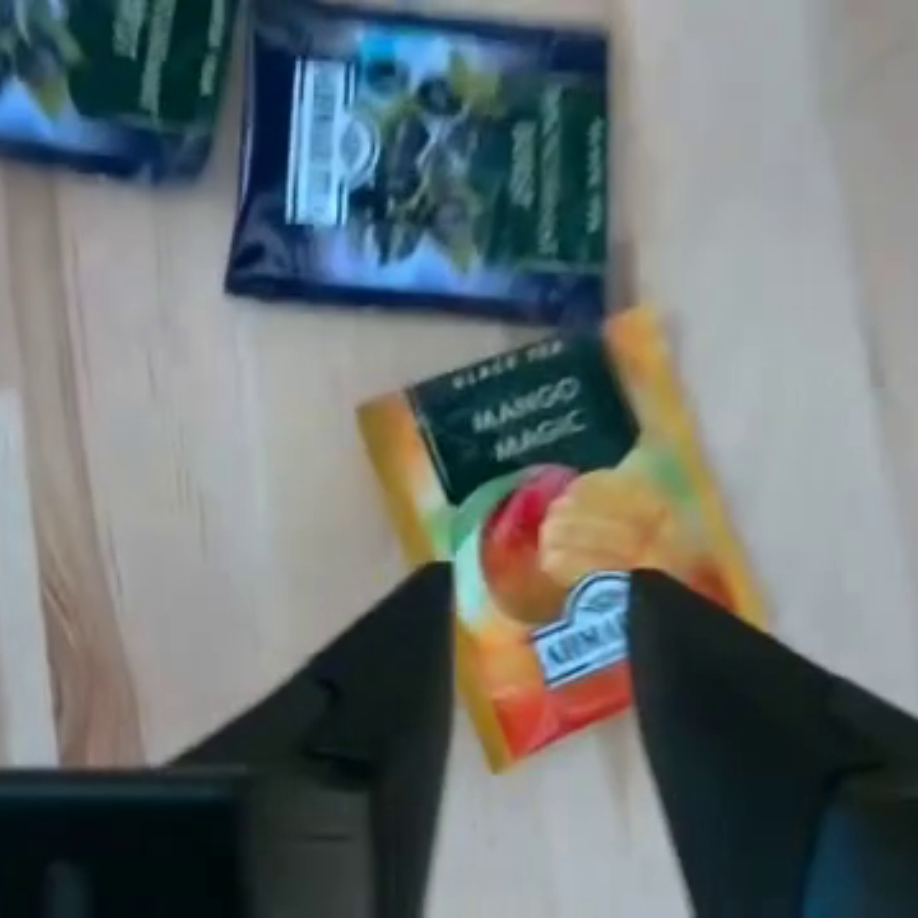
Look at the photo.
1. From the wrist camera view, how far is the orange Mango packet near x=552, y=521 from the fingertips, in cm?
About 5.1 centimetres.
